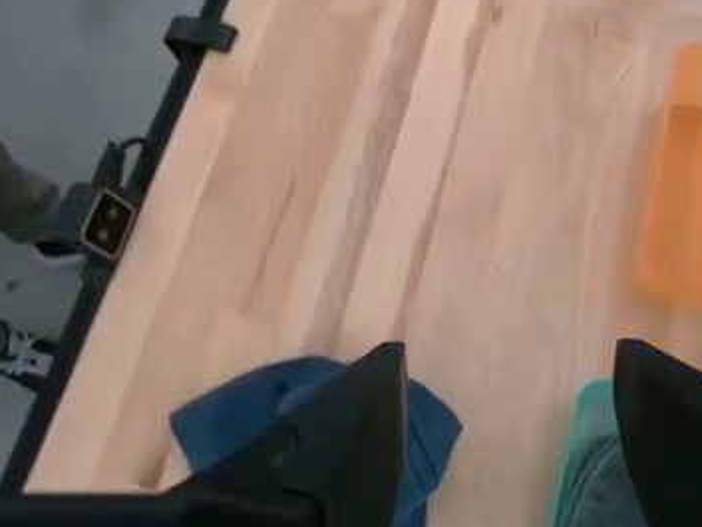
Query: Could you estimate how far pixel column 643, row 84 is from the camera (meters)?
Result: Along the camera's viewing axis, pixel column 643, row 84 is 0.505 m out.
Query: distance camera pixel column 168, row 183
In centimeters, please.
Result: The depth of pixel column 168, row 183 is 54.7 cm.
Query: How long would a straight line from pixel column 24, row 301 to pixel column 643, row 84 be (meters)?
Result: The actual distance between pixel column 24, row 301 and pixel column 643, row 84 is close to 1.400 m.
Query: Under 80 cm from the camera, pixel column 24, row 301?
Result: No.
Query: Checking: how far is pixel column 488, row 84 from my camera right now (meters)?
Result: Pixel column 488, row 84 appears at a camera distance of 0.529 m.
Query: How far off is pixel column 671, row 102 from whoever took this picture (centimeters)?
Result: The camera is separated from pixel column 671, row 102 by 48.8 cm.
